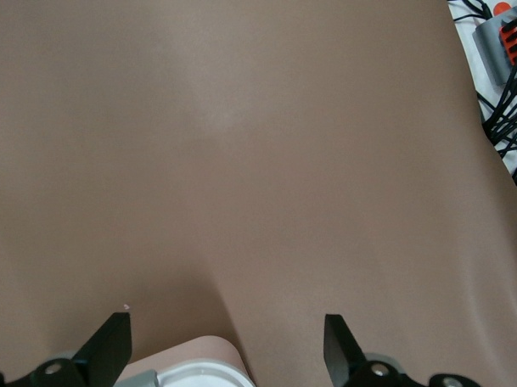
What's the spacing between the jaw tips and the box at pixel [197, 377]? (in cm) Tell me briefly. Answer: Distance from the claw tips to the box at pixel [197, 377] is estimated at 18.8 cm.
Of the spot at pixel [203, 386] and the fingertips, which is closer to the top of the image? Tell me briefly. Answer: The fingertips are closer to the top edge than the spot at pixel [203, 386].
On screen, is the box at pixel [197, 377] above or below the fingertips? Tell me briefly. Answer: The box at pixel [197, 377] appears below the fingertips in the picture.
